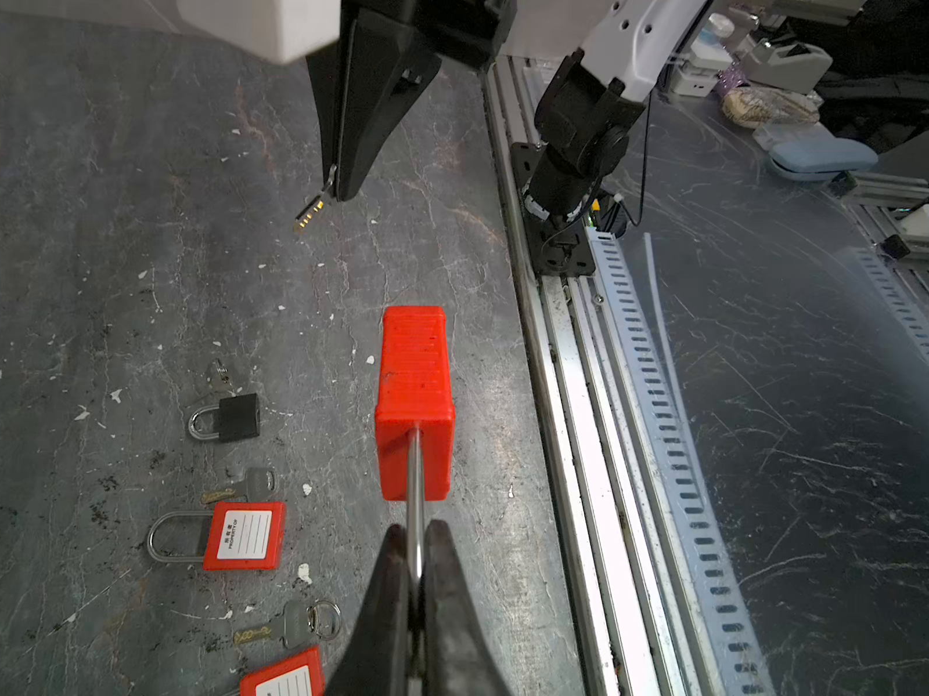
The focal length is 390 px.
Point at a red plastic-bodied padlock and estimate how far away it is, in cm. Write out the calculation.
Position in the image: (413, 399)
Edges: (377, 403), (453, 403)
Size in the image = 453 - 377 = 76 px
True size: about 1.9 cm
Depth = focal length * true size / size in the image = 390 * 1.9 / 76 = 9.8 cm
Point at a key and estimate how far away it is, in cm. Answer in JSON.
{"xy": [254, 486], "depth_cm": 29.3}
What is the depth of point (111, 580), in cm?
25.7
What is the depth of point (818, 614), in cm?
30.3
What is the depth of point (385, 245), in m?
0.420
